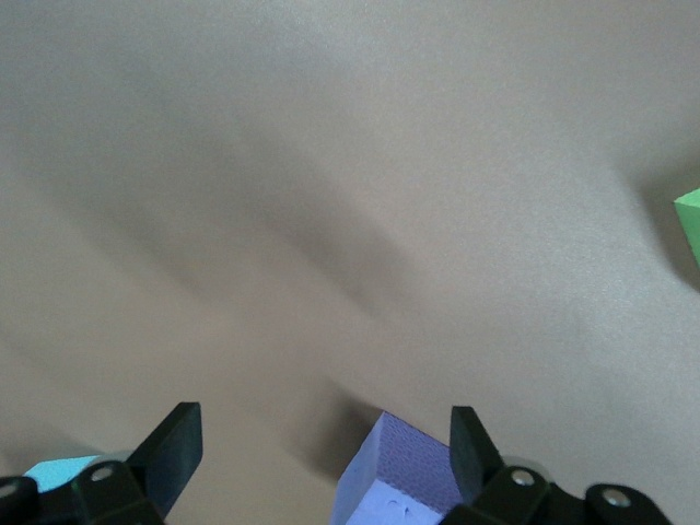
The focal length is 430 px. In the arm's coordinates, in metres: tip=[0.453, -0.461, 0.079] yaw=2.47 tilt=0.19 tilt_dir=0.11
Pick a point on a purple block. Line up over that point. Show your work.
Purple block: pixel (399, 480)
Spot straight below the gripper: (355, 339)
Error right in the image: about 0.027 m
Error up in the image: about -0.054 m
Image right, in the arm's axes = (cos(yaw), sin(yaw)) = (cos(2.47), sin(2.47)) = (-0.783, 0.622)
Image up, in the arm's axes = (-sin(yaw), cos(yaw)) = (-0.622, -0.783)
Move = error right * image right + error up * image up = 0.027 * (-0.783, 0.622) + (-0.054) * (-0.622, -0.783) = (0.012, 0.059) m
New position = tip + move = (0.453, -0.461) + (0.012, 0.059) = (0.465, -0.402) m
Distance to move = sqrt(0.012^2 + 0.059^2) = 0.060 m
Lined up before the move (within 0.02 m)? 0.060 >= 0.02, so no
